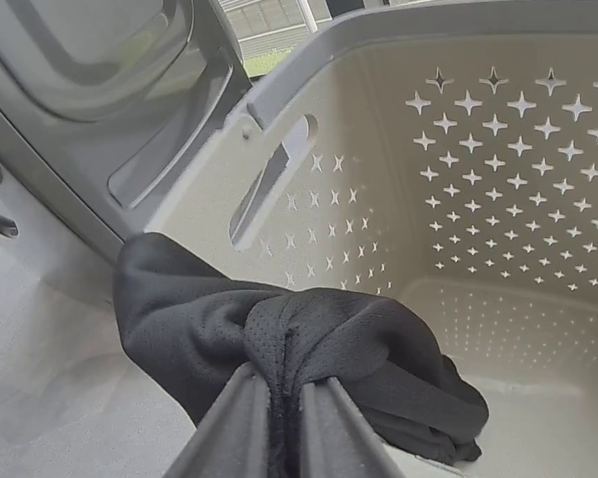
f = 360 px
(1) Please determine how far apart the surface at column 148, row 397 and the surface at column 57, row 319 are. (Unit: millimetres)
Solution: 335 mm.
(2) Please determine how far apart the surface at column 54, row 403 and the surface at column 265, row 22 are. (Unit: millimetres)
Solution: 894 mm.
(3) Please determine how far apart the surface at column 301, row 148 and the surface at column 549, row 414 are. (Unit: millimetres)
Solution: 381 mm.
